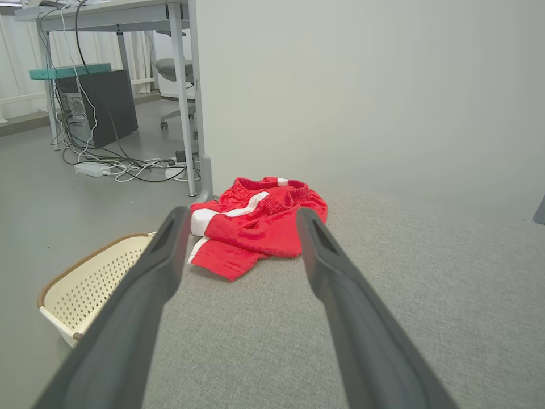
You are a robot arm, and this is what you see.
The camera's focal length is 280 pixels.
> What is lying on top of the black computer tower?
A flat teal object is lying on top of the computer tower.
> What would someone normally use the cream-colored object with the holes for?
holding or carrying small items
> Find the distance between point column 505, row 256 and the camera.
about 36 centimeters
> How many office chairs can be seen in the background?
There is one office chair.
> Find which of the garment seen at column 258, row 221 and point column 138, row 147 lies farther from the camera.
point column 138, row 147
